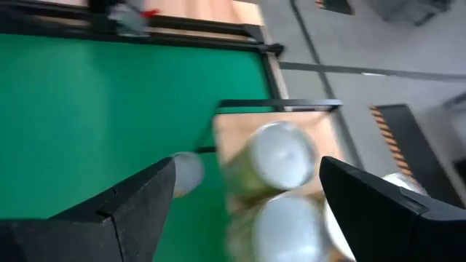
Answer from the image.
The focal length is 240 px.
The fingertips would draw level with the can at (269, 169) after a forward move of 9 centimeters.
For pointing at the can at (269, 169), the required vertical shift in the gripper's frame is down.
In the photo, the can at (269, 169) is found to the right of the gripper.
